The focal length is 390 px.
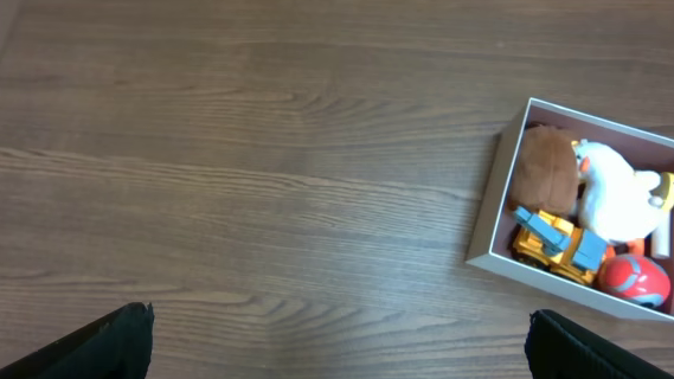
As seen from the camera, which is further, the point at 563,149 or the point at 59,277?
the point at 59,277

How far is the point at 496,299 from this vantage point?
46.1 centimetres

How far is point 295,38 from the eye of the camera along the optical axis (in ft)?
1.894

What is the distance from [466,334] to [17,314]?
55.3 cm

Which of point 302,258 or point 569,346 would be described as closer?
point 569,346

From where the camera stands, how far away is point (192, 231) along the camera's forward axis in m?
0.501

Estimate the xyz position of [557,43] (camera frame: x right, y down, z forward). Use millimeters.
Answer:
(325, -216, 555)

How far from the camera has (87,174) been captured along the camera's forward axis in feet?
1.743

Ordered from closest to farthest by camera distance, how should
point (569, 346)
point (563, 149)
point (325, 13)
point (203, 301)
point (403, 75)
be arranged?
point (569, 346)
point (563, 149)
point (203, 301)
point (403, 75)
point (325, 13)

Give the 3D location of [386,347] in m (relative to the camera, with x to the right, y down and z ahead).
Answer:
(0.059, 0.186, 0.452)

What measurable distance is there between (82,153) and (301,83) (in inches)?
12.69

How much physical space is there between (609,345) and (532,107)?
0.428 m

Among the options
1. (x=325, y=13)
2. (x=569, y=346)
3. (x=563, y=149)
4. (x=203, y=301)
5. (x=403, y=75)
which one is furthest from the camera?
(x=325, y=13)

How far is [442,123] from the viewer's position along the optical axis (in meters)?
0.528

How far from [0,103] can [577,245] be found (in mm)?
794

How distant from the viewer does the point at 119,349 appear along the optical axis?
8.2cm

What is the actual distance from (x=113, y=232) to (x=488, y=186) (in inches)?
19.32

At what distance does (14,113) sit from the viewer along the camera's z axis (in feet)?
1.849

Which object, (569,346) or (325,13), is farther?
(325,13)

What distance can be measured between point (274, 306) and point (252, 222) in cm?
10.9

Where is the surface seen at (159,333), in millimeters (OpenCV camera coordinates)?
(-215, 174, 468)

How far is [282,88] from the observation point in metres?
0.555

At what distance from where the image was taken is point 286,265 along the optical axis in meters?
0.484
